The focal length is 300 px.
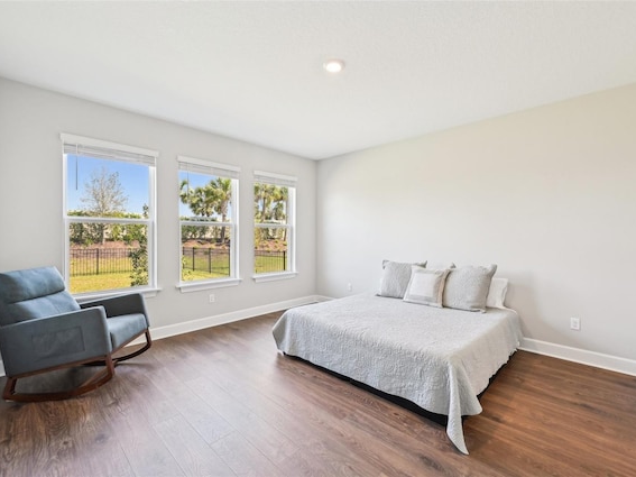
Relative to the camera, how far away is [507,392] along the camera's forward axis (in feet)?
7.57

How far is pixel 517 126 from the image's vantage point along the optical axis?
319 centimetres

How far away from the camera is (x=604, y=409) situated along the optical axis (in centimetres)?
205

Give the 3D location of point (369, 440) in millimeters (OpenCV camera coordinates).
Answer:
(308, 1192, 1779)

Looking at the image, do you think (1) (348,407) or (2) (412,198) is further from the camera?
(2) (412,198)

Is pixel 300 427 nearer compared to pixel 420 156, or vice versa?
pixel 300 427

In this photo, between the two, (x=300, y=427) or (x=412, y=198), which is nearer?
(x=300, y=427)

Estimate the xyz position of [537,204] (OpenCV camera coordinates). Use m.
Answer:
(2.29, -0.35, 3.07)

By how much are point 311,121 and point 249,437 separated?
3.09 m

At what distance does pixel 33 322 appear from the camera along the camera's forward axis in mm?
2231

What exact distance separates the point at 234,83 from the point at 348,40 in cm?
113

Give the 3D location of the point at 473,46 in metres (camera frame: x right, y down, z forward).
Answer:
(1.09, -1.34, 2.08)

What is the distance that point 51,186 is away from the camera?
2929 mm

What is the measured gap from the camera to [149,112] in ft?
11.1

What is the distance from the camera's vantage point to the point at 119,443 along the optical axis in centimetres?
179

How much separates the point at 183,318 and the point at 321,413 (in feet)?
7.89

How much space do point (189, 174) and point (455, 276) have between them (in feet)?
11.1

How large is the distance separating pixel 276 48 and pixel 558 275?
3296 mm

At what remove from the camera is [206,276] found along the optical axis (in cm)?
406

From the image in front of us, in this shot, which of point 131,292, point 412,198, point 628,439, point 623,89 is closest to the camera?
point 628,439

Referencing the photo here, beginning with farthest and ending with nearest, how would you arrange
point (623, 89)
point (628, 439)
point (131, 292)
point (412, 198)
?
point (412, 198), point (131, 292), point (623, 89), point (628, 439)

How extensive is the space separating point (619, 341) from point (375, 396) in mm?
2324

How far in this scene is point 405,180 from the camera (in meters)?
4.17
